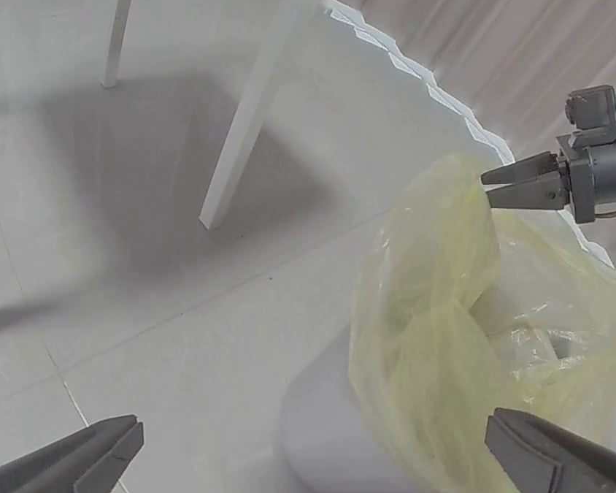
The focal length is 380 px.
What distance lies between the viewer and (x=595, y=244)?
1173 millimetres

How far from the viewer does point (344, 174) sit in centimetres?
77.6

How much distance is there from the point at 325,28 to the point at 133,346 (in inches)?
53.31

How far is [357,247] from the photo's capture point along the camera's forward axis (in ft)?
2.176

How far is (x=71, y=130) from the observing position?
534 millimetres

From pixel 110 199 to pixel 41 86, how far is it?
0.300m

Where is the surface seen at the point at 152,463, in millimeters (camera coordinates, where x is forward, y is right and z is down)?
(340, -159, 224)

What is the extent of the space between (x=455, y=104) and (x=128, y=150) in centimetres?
125.0

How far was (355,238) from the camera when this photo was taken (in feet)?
2.212

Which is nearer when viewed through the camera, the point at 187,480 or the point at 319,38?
the point at 187,480

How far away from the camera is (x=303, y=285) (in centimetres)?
56.1

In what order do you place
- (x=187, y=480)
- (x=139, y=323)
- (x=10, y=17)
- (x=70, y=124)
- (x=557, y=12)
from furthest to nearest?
(x=557, y=12) → (x=10, y=17) → (x=70, y=124) → (x=139, y=323) → (x=187, y=480)

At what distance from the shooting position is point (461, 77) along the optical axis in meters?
1.313

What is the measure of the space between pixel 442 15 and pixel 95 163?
1367 millimetres

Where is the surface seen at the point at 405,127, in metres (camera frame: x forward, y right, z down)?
(1.054, 0.286, -0.346)

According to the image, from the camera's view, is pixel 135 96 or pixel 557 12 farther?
pixel 557 12

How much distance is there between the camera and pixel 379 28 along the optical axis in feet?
4.819

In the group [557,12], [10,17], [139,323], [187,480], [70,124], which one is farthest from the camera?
[557,12]

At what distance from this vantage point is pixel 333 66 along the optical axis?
1104 millimetres

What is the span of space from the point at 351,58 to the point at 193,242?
1019mm

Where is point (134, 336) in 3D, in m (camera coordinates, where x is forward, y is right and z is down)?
(0.410, -0.201, 0.105)

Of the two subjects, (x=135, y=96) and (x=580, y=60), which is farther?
(x=580, y=60)

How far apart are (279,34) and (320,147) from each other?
0.467 m
